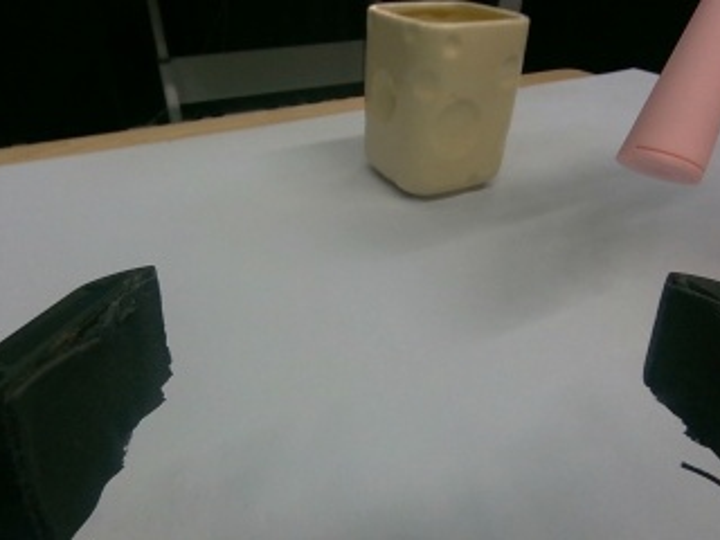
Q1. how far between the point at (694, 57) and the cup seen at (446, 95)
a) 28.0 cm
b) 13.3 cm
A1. b

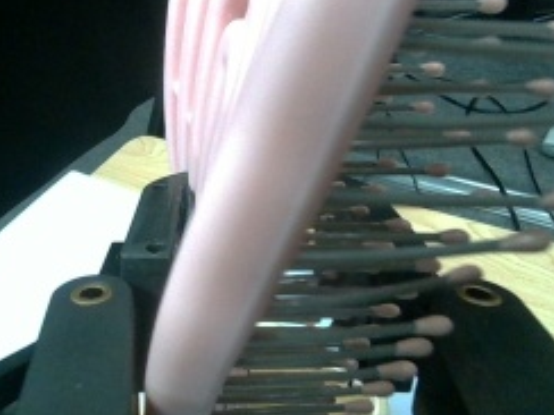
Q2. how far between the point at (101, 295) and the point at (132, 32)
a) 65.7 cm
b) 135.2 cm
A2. b

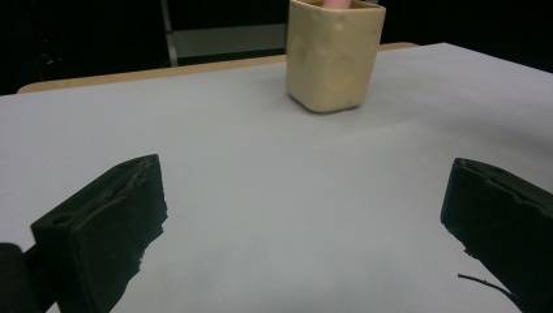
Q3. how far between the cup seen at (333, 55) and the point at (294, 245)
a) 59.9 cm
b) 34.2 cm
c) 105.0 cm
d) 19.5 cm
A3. d

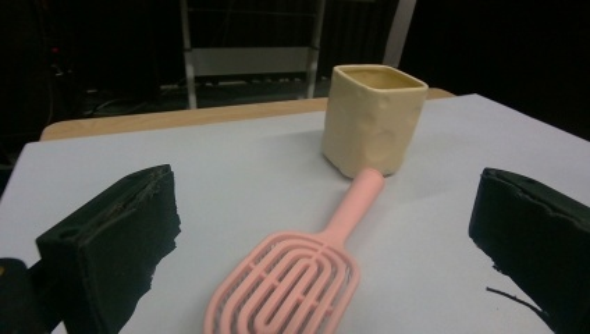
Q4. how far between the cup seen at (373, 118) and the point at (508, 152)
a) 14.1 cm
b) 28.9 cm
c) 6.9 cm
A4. b

